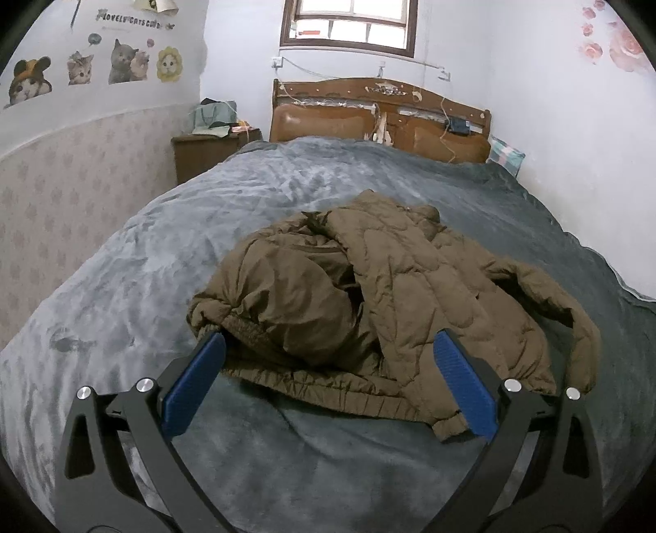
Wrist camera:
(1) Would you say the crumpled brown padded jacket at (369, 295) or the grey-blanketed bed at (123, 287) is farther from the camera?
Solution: The grey-blanketed bed.
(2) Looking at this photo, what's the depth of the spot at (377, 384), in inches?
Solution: 11 inches.
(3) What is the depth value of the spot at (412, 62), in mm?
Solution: 1395 millimeters.
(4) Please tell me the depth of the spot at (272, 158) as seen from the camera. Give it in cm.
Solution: 112 centimeters.
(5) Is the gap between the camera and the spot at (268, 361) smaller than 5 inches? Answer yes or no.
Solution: No.
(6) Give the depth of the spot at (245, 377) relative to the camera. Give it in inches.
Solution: 10 inches.
